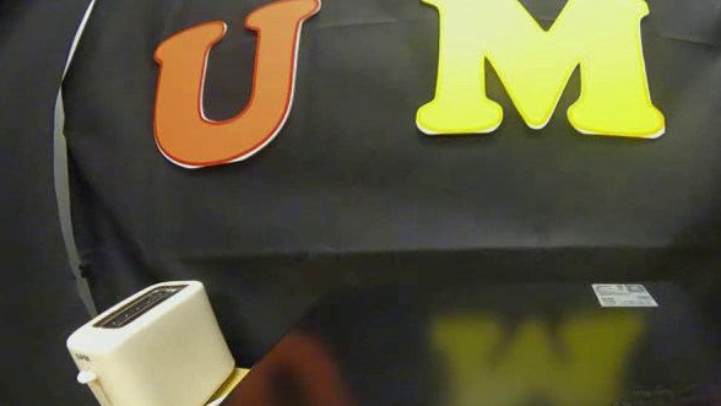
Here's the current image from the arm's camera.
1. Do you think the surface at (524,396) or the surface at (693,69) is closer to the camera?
the surface at (524,396)
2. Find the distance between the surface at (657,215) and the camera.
Maybe 41.6cm.
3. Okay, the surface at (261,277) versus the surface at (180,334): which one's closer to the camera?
The surface at (180,334) sits closer.
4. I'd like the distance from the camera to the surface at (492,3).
About 48.0cm from the camera.
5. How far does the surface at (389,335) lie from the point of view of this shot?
About 23.1cm.
